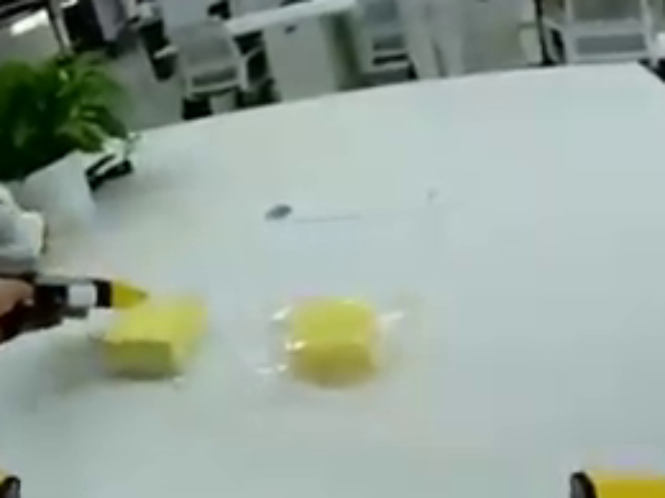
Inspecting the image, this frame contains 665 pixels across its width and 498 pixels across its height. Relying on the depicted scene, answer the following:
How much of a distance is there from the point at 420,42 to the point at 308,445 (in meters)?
2.872

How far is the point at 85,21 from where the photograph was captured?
5.108 meters

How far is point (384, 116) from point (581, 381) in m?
0.751

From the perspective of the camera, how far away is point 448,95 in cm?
106.5

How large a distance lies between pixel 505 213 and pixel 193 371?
397 millimetres

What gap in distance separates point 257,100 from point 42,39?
10.668ft

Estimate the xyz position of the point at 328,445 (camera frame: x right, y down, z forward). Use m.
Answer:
(-0.001, 0.151, 0.395)

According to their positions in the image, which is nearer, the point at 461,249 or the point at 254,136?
the point at 461,249

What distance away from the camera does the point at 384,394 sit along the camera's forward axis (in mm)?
429

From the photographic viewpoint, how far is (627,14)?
2209 millimetres

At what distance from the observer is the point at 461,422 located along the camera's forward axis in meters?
0.385

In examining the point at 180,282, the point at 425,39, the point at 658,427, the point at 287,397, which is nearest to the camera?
the point at 658,427

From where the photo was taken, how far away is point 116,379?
514mm

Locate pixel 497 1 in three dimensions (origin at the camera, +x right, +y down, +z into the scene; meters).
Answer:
(1.006, -1.473, 2.894)

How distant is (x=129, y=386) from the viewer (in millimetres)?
501

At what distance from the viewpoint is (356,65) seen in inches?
138.84

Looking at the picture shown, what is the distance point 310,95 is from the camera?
3.392 metres

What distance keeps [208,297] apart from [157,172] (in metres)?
0.550

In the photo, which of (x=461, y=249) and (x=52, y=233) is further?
(x=52, y=233)

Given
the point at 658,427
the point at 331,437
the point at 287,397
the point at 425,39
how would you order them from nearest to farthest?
the point at 658,427 < the point at 331,437 < the point at 287,397 < the point at 425,39

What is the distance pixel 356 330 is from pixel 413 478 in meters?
0.137

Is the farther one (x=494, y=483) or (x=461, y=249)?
(x=461, y=249)

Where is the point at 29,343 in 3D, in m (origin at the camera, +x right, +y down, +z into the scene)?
(-0.385, 0.123, 0.608)
